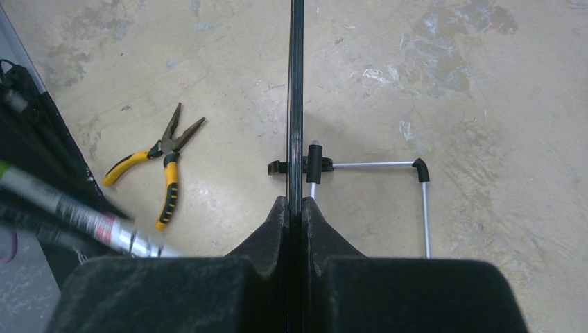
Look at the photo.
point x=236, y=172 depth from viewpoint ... 37.0 cm
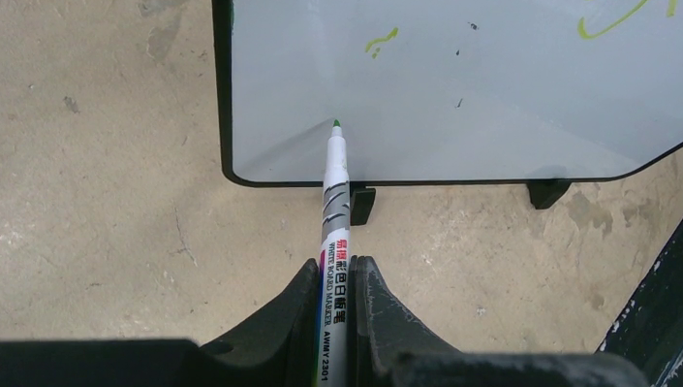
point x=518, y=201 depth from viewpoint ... 31.1 cm
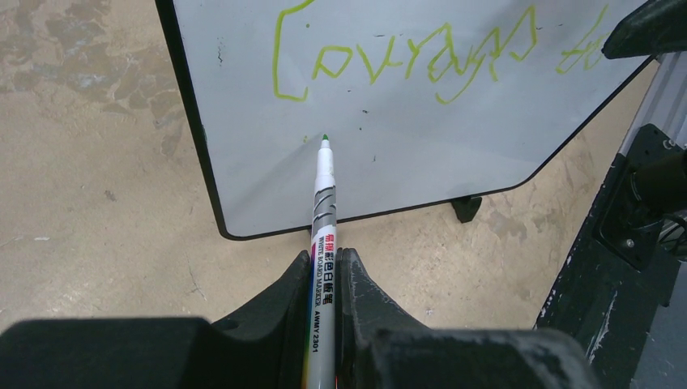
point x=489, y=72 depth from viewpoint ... 19.3 cm
